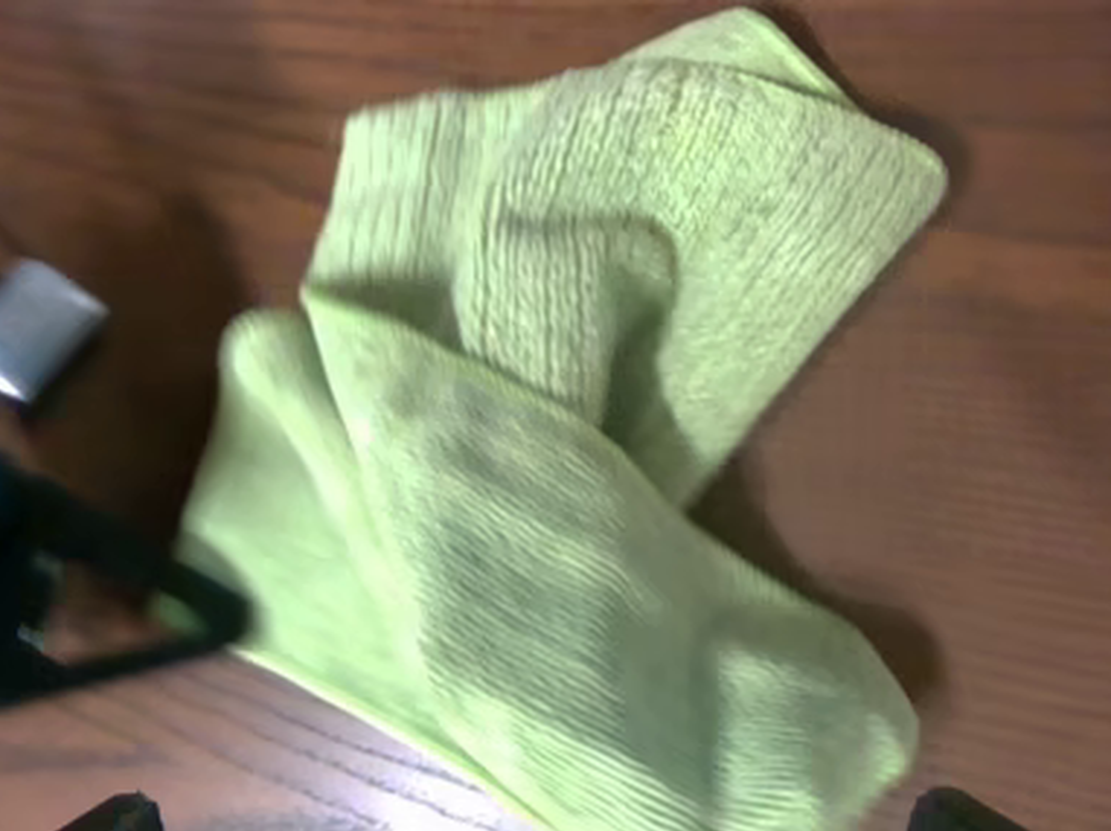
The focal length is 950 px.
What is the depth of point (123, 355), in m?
0.333
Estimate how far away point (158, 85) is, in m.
0.332
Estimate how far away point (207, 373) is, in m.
0.320
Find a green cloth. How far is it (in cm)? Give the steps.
Pixel: (612, 230)
Opposite edges: (438, 754), (841, 95)
Apparent span = √((841 − 438)² + (754 − 95)²) = 772 px
Real span ≈ 21.2 cm
Distance = focal length × real span / apparent span = 950 × 21.2 / 772 = 26.1 cm
